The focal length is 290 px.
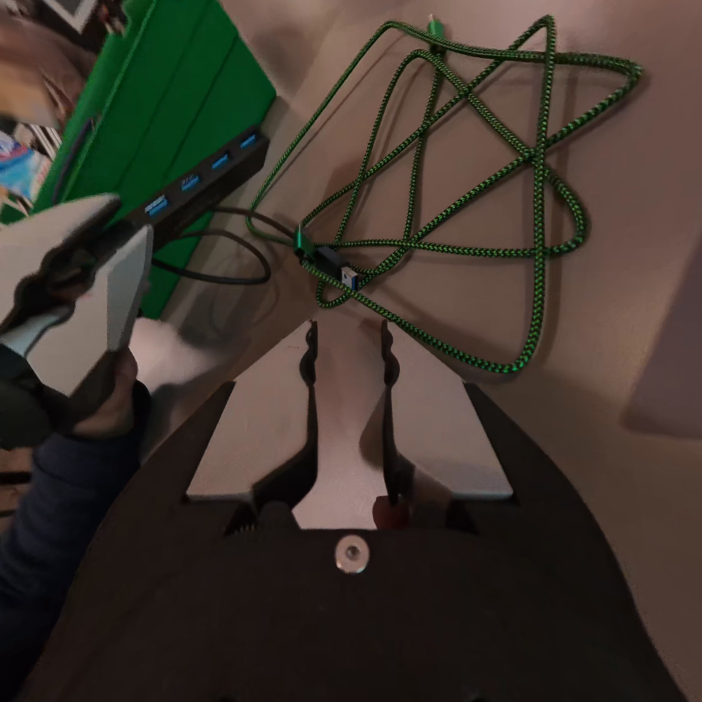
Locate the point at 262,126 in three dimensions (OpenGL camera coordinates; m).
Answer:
(-0.089, 0.225, -0.296)

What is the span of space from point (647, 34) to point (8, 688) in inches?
23.85

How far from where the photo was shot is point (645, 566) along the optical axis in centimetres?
8.7

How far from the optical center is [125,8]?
322 mm

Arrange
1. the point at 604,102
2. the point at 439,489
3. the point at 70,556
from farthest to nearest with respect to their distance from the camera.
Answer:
1. the point at 70,556
2. the point at 604,102
3. the point at 439,489

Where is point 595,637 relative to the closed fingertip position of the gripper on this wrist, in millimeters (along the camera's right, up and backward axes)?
(35, -55, 111)

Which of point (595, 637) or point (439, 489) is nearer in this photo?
point (595, 637)

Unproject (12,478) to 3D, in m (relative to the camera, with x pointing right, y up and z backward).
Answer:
(-2.290, -0.865, -1.993)

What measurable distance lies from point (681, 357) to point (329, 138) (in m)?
0.248

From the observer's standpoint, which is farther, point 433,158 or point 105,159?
point 105,159

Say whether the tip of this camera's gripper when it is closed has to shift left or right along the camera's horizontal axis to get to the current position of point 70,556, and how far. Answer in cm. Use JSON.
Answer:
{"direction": "left", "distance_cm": 25.3}

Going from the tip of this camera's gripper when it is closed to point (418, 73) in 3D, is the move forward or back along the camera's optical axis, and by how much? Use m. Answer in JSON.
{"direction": "forward", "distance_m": 0.039}

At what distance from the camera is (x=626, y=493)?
9.4cm

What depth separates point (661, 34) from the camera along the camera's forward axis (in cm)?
12.0

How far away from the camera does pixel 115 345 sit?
5.85 inches

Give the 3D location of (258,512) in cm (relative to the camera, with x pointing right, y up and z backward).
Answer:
(-2.0, -3.5, -6.4)

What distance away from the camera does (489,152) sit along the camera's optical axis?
15.0 centimetres

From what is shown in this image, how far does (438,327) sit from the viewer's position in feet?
0.468

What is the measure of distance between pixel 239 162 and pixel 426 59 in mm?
135

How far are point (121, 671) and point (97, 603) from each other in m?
0.014

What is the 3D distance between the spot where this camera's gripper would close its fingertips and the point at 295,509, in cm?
10.7

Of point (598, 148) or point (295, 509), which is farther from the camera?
point (295, 509)

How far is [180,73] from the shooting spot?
0.235m

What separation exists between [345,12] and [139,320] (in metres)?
0.375

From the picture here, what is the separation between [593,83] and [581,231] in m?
0.075

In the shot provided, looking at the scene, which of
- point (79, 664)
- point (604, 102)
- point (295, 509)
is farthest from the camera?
point (295, 509)

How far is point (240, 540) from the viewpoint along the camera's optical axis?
0.051 metres
